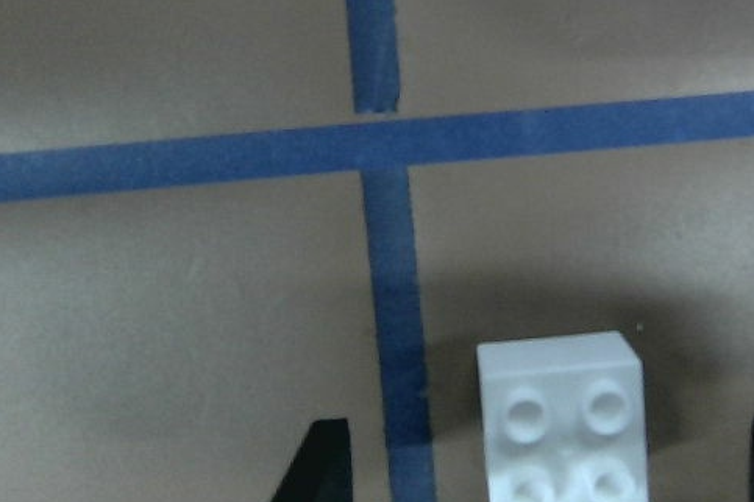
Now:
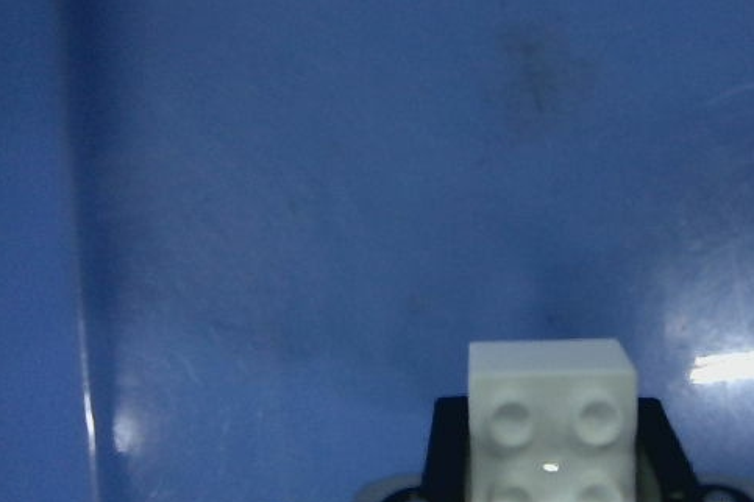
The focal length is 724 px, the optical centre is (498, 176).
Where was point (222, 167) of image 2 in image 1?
out of view
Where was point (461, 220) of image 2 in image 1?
out of view
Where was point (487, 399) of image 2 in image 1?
moved
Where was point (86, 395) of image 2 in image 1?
out of view
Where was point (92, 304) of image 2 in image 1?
out of view
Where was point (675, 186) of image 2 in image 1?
out of view
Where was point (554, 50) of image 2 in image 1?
out of view
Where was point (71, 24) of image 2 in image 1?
out of view
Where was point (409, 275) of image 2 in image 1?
out of view
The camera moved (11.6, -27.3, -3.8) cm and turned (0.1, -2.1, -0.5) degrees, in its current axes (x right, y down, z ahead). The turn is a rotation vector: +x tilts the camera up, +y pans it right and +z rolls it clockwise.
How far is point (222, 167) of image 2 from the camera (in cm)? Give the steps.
In image 1: out of view, so can't triangulate
Depth ≈ 17.4 cm
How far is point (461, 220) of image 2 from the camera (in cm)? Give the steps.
In image 1: out of view, so can't triangulate
Depth ≈ 17.5 cm
